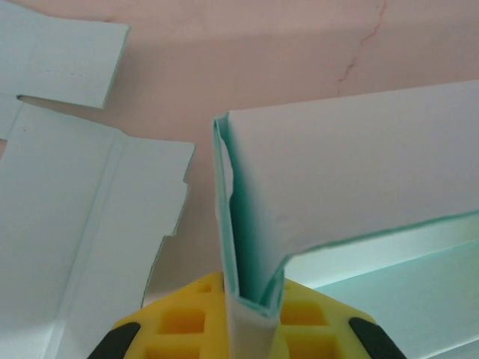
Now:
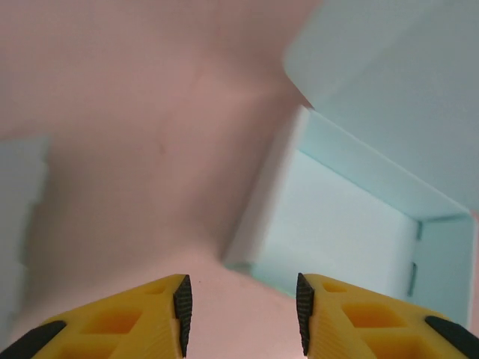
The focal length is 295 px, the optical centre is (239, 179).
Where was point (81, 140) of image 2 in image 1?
[209, 134]
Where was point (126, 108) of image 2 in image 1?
[265, 101]
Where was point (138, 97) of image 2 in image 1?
[282, 89]
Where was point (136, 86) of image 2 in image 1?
[281, 74]
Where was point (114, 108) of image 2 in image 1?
[251, 99]
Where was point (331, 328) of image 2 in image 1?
on the gripper
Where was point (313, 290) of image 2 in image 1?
on the gripper
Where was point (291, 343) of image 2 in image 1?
out of view
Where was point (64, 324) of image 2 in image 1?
on the gripper
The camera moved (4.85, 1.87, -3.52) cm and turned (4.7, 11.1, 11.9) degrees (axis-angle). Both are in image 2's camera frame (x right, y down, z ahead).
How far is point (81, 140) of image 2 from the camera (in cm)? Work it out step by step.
Same point in image 1: (209, 134)
Lens distortion: small
Corrected for the turn = (209, 134) rotated by (-4.7, -11.1, -11.9) degrees = (144, 170)
Disparity in x = 144 - 81 = 63 px
Pixels from centre = 144 - 239 = -95 px
Depth = (focal length * move right - pixels from centre * move ahead) / disparity = (295 * 4.85 - (-95) * (-3.52)) / 63 = (1430.75 - 334.4) / 63 = 1096.35 / 63 = 17.4 cm
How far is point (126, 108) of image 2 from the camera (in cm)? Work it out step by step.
Same point in image 1: (265, 101)
Lens distortion: small
Corrected for the turn = (265, 101) rotated by (-4.7, -11.1, -11.9) degrees = (194, 128)
Disparity in x = 194 - 126 = 68 px
Pixels from centre = 194 - 239 = -45 px
Depth = (focal length * move right - pixels from centre * move ahead) / disparity = (295 * 4.85 - (-45) * (-3.52)) / 68 = (1430.75 - 158.4) / 68 = 1272.35 / 68 = 18.7 cm
